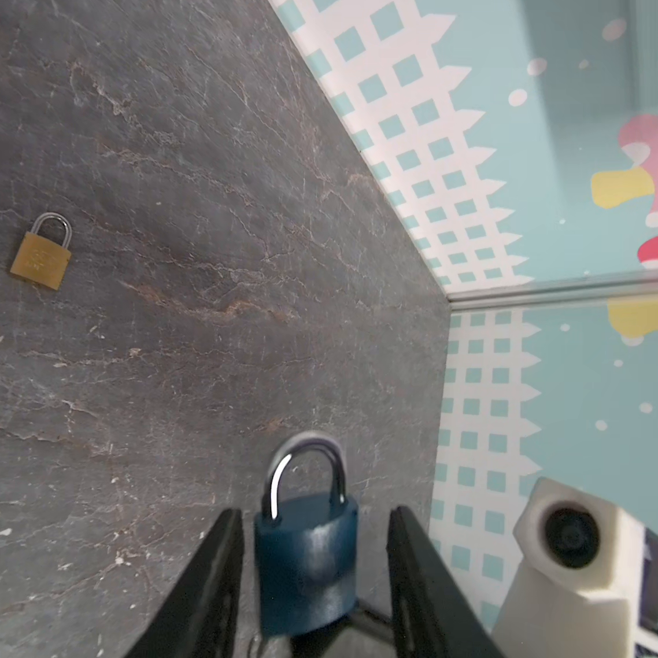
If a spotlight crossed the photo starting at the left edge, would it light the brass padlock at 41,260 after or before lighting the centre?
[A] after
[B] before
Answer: [B] before
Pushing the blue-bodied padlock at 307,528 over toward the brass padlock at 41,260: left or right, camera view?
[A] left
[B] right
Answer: [A] left
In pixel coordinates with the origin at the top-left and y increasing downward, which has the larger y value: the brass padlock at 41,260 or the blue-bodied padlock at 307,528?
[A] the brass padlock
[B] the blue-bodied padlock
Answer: [B] the blue-bodied padlock
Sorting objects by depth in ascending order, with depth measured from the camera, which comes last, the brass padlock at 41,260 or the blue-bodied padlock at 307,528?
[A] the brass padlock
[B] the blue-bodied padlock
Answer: [A] the brass padlock
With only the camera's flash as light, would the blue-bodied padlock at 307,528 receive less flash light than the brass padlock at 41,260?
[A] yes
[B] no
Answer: [B] no
